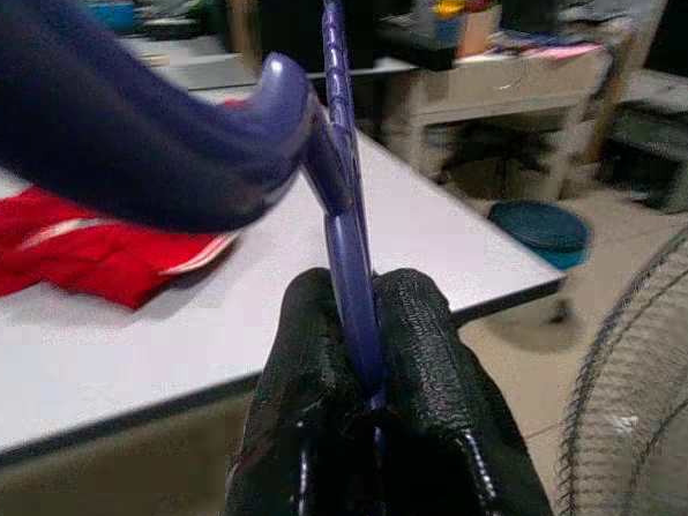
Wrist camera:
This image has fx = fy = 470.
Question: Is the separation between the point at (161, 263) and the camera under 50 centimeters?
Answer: Yes

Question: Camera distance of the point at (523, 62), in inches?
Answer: 42.1 inches

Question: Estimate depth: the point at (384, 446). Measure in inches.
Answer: 2.5 inches

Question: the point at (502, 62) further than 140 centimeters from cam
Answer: No

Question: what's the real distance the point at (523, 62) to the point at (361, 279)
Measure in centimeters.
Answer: 116.9 centimeters

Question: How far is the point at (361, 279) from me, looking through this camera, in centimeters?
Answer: 7.2 centimeters

